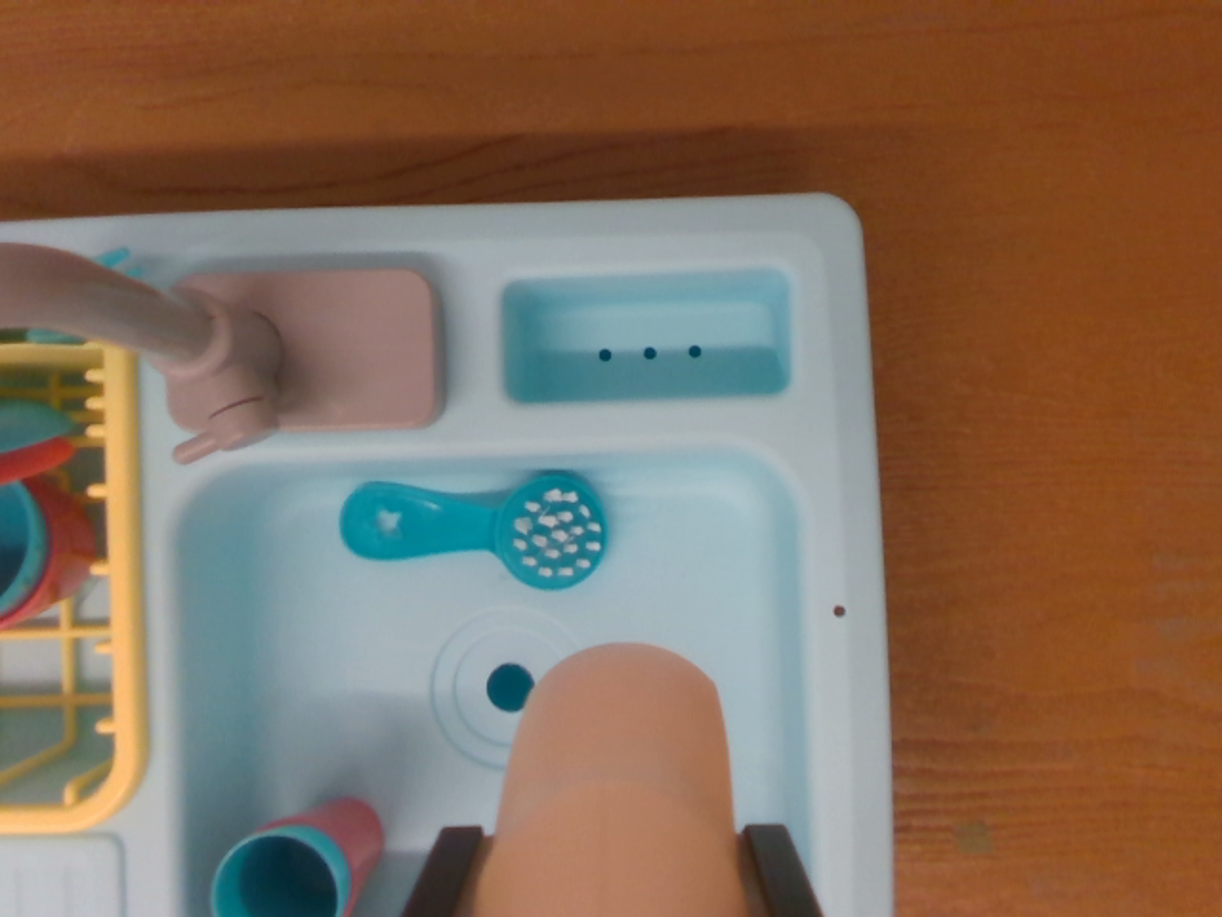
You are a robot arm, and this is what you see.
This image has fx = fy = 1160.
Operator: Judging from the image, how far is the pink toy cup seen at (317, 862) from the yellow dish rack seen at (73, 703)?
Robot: about 10.8 cm
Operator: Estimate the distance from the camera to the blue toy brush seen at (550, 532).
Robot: about 41.4 cm
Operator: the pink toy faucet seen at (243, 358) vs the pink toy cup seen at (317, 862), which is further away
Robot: the pink toy cup
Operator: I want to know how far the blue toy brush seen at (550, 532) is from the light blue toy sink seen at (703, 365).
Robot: about 8.0 cm
